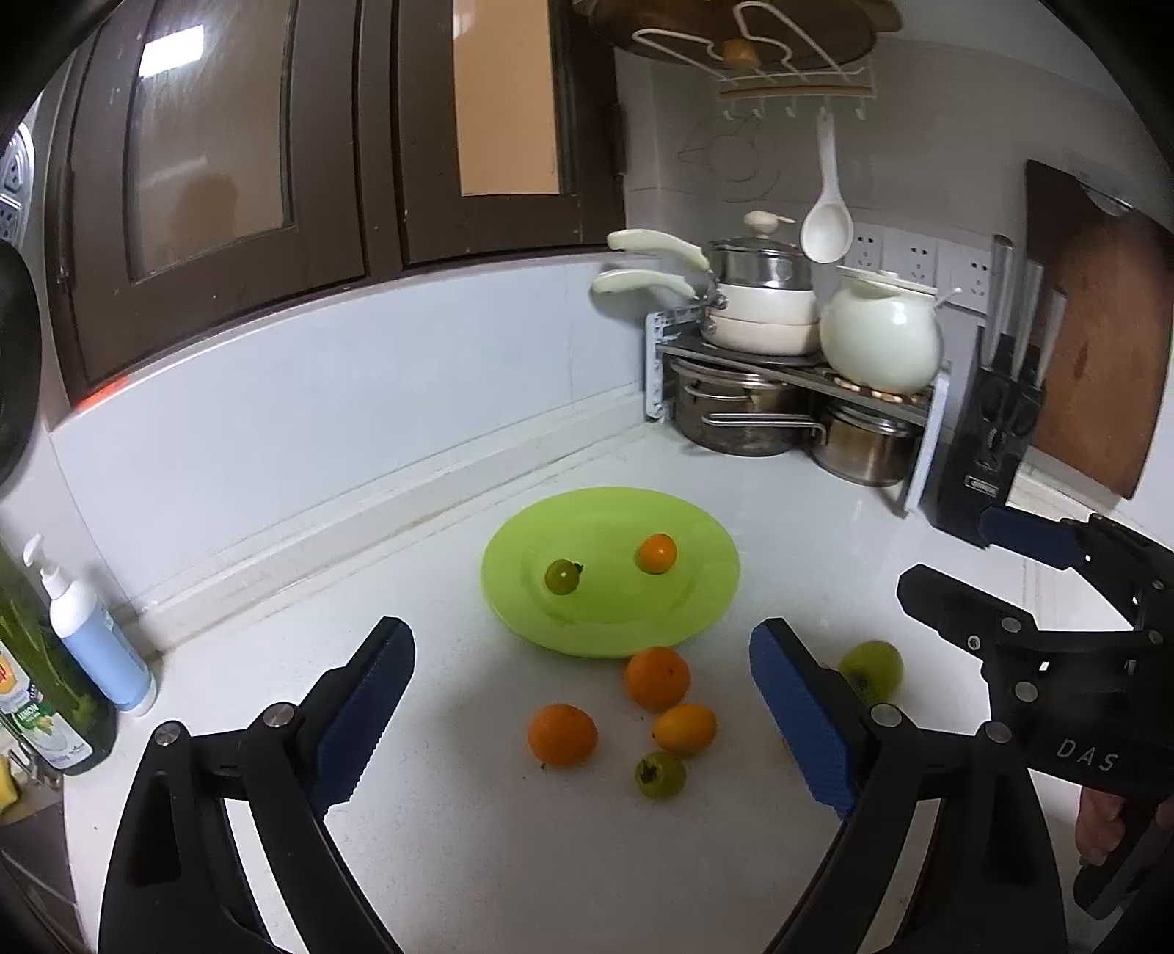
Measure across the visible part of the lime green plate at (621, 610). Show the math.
True size ≈ 21.5 cm
Edges: (481, 572), (739, 572)
Apparent size = 739 - 481 = 258 px
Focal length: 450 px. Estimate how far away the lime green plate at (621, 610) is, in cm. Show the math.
Distance from the camera = focal length * true size / apparent size = 450 * 21.5 / 258 = 37.5 cm
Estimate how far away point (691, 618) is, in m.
0.320
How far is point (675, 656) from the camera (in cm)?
27.0
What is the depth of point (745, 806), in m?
0.204
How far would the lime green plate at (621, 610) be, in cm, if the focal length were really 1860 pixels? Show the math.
Distance from the camera = focal length * true size / apparent size = 1860 * 21.5 / 258 = 155.0 cm
